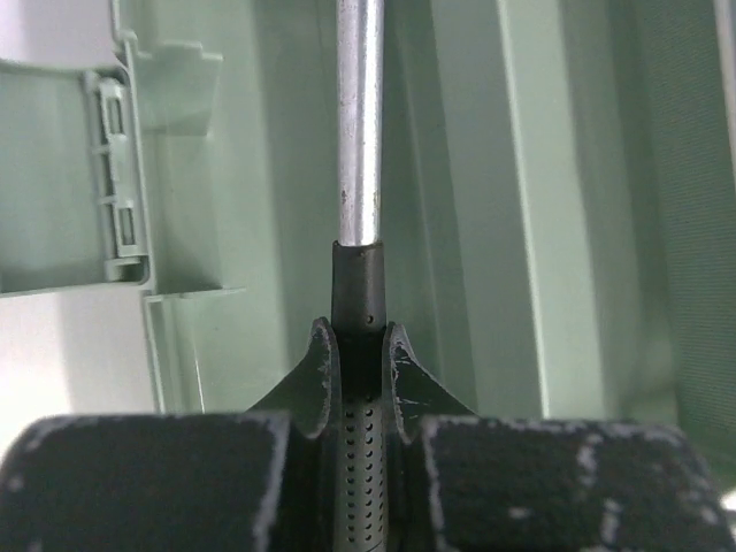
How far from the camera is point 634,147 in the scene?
0.27 metres

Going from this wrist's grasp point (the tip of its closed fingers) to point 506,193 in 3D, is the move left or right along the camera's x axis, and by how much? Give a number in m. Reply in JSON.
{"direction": "right", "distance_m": 0.057}

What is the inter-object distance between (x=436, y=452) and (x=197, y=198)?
0.905 feet

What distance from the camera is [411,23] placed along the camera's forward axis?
332mm

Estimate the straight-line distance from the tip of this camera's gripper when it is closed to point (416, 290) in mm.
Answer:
194

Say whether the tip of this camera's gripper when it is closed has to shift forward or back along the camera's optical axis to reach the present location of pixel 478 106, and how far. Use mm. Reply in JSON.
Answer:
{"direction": "forward", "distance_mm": 45}

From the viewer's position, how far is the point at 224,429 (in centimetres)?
3.4

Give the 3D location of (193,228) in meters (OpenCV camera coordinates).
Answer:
(-0.109, -0.031, 0.275)

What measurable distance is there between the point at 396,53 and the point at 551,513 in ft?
1.18

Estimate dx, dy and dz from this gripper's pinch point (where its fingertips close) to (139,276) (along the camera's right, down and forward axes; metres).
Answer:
(-0.090, -0.019, 0.026)

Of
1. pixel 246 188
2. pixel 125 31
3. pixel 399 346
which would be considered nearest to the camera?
pixel 399 346

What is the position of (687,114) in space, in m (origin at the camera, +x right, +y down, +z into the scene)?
(0.173, -0.091, 0.244)

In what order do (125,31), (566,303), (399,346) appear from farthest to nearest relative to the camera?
(566,303), (125,31), (399,346)

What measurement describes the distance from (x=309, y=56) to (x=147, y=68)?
155mm

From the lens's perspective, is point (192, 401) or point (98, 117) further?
point (192, 401)

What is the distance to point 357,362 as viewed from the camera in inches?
4.19

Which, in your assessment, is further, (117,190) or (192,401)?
(192,401)

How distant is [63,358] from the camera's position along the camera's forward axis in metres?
0.25

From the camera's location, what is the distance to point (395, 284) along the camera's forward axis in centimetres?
33.2

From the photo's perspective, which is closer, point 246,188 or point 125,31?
point 125,31

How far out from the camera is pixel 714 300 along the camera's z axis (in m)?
0.24

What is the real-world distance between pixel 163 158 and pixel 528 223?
0.21m

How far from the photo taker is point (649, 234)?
0.884 ft

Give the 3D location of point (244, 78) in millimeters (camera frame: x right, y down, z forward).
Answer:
(-83, -131, 290)

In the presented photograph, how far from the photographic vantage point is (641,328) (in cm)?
26.3

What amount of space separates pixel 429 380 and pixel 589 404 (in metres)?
0.19
